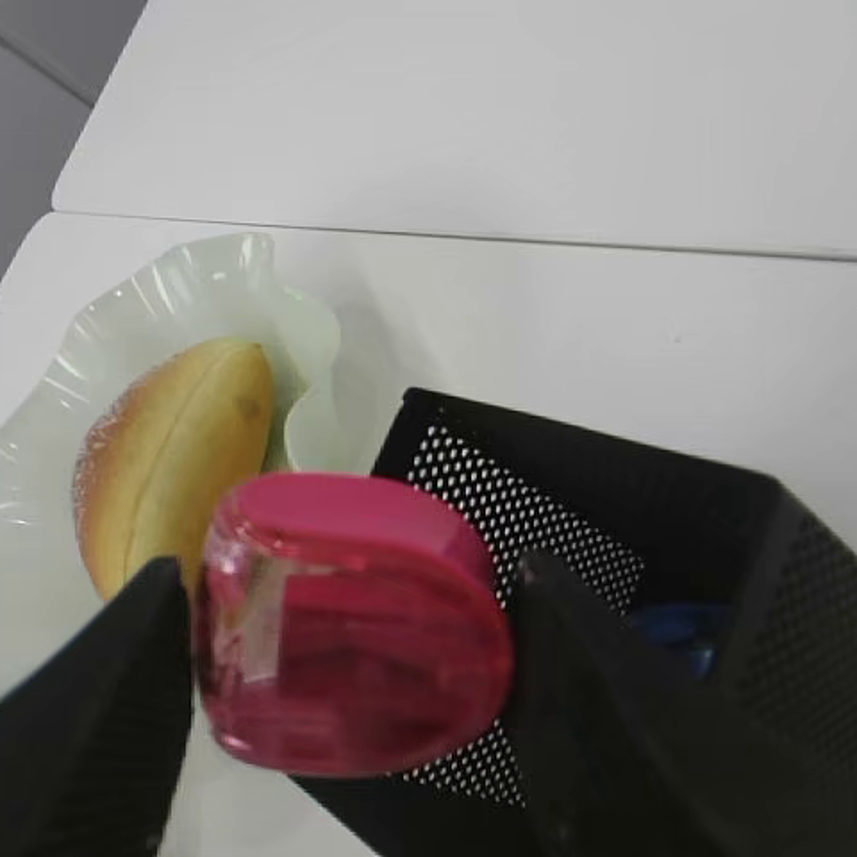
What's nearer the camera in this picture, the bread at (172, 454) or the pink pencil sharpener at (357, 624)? The pink pencil sharpener.
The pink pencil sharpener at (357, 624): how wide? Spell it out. Four centimetres.
